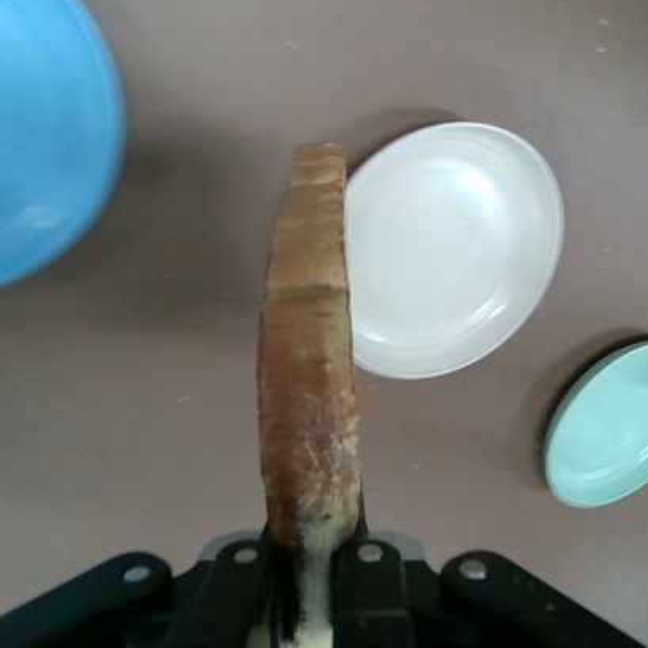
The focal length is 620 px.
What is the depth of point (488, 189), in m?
0.455
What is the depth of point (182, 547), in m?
0.493
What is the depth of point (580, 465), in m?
0.647
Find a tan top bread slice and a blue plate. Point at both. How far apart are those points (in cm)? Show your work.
Tan top bread slice: at (303, 371), depth ≈ 11.1 cm
Blue plate: at (628, 417), depth ≈ 64.5 cm
Difference in the image plane ≈ 32.2 cm
Depth difference = 64.5 − 11.1 = 53.4 cm
Straight-line distance = √(difference in the image plane² + depth difference²) = √(32.2² + 53.4²) = 62.4 cm
